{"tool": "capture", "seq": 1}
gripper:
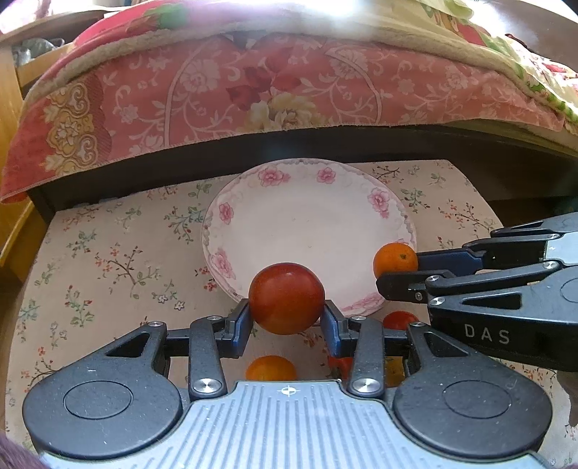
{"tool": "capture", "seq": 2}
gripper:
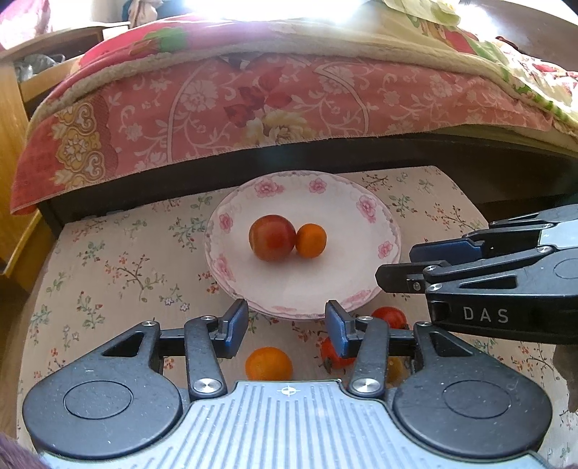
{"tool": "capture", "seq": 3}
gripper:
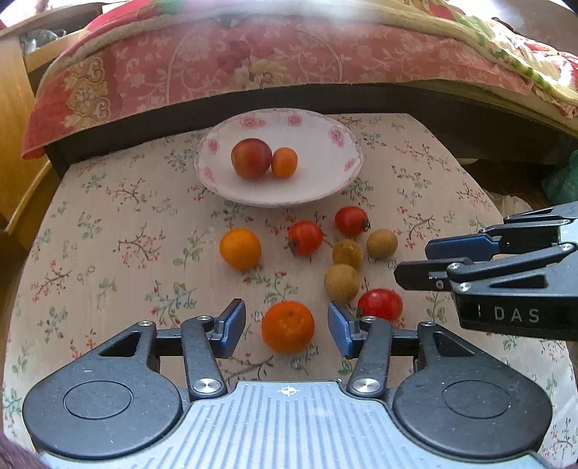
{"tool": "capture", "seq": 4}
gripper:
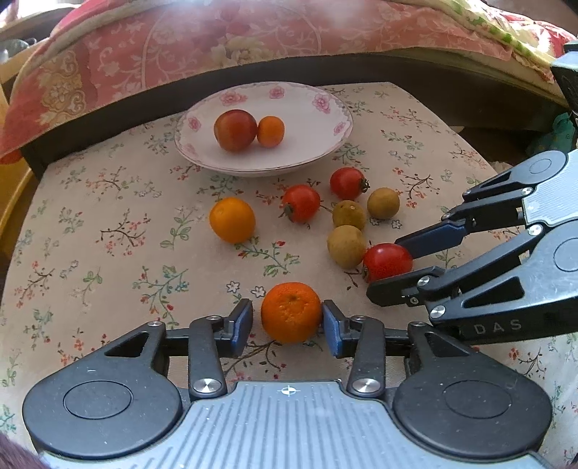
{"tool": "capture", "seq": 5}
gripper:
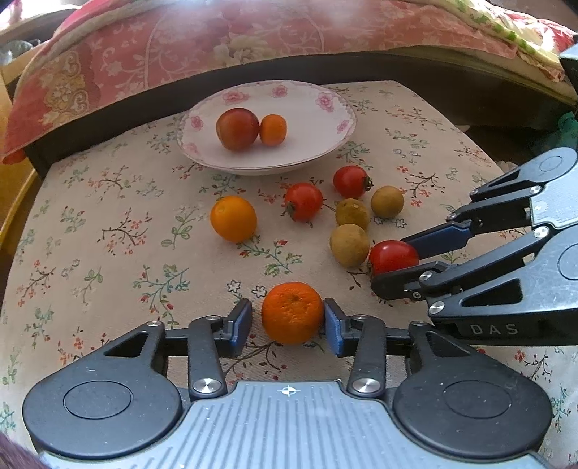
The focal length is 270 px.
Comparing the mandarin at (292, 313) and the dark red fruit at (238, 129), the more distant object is the dark red fruit.
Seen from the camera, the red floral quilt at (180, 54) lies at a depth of 0.27 m.
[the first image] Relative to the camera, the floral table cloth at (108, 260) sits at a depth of 0.23 m.
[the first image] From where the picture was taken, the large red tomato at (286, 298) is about 0.13 m away.
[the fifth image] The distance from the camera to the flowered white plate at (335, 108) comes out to 0.27 m.
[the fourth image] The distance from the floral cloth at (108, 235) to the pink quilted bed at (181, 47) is 0.25 m.
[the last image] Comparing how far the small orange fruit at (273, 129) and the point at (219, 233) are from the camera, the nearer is the point at (219, 233).
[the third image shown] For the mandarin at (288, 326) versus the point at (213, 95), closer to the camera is the mandarin at (288, 326).
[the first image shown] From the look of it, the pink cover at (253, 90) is 0.25 m from the camera.
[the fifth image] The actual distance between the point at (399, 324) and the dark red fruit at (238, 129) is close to 0.21 m.
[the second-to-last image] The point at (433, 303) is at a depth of 0.11 m.
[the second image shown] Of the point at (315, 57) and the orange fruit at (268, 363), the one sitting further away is the point at (315, 57).
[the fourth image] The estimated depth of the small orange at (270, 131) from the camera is 0.24 m.
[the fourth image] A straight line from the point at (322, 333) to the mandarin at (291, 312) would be 0.04 m long.
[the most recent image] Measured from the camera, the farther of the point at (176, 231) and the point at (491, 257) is the point at (176, 231).
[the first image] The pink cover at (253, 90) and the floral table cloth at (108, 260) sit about 0.23 m from each other.
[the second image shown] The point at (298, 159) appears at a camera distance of 0.33 m.
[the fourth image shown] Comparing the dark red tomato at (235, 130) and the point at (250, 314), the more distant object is the dark red tomato at (235, 130).
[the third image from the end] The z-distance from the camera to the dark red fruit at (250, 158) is 0.25 m.
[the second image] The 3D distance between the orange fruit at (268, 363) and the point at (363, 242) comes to 0.15 m.
